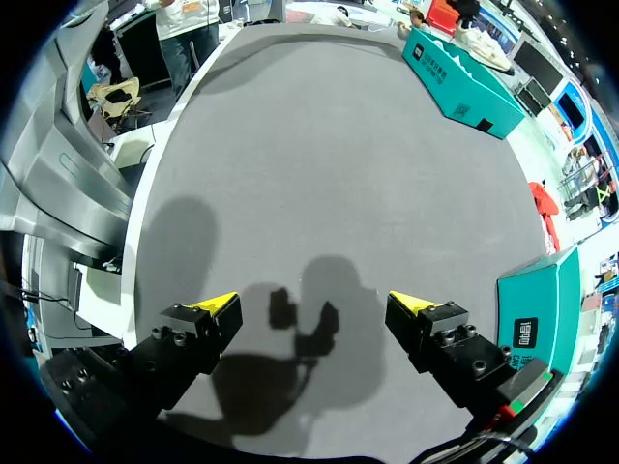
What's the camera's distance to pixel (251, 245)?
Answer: 10 inches.
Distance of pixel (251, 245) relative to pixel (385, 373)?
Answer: 10 inches.
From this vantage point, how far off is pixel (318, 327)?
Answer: 9 inches.
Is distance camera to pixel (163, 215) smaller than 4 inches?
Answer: Nope.
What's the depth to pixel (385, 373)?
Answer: 8 inches.
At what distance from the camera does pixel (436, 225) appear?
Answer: 11 inches.
